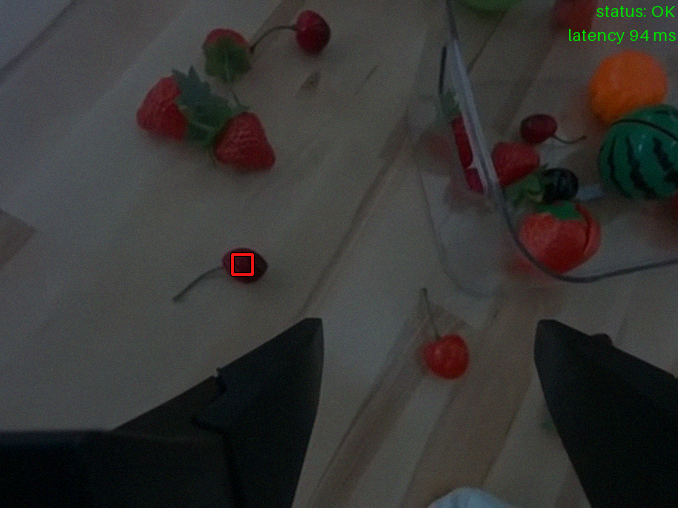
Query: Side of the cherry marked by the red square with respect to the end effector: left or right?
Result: Left.
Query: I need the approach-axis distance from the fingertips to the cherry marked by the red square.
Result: 0.132 m.
